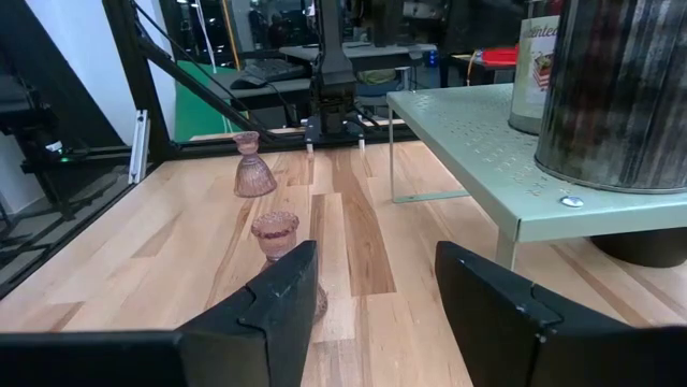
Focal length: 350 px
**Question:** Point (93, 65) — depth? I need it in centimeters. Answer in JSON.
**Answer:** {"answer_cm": 259.9}

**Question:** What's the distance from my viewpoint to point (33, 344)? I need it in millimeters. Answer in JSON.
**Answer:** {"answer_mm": 34}

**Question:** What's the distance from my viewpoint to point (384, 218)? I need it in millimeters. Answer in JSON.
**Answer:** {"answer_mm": 459}

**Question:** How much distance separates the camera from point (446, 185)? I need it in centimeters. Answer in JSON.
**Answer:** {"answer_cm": 53.5}

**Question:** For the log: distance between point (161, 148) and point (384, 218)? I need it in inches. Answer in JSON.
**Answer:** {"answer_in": 20.5}

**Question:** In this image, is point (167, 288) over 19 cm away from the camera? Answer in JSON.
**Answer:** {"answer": true}

